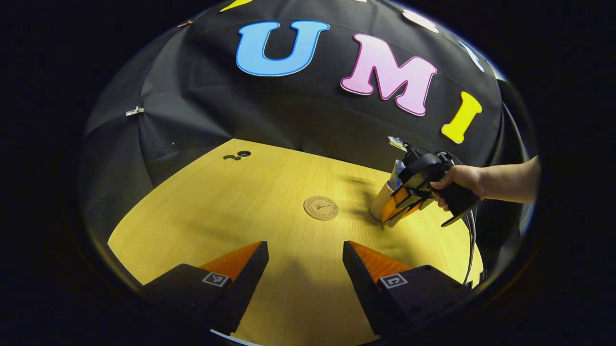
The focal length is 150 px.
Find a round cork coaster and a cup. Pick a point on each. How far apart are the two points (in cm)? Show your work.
Round cork coaster: pixel (321, 208), depth ~ 37.3 cm
Cup: pixel (379, 202), depth ~ 36.0 cm
Difference across the image ~ 15.3 cm
Depth difference = 37.3 - 36.0 = 1.3 cm
Distance = sqrt(difference across the image**2 + depth difference**2) = sqrt(15.3**2 + 1.3**2) = 15.4 cm
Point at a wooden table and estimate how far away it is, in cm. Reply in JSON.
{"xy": [216, 216], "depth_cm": 27.7}
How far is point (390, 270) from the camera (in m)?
0.082
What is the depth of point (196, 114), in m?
0.466
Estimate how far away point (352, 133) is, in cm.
55.2
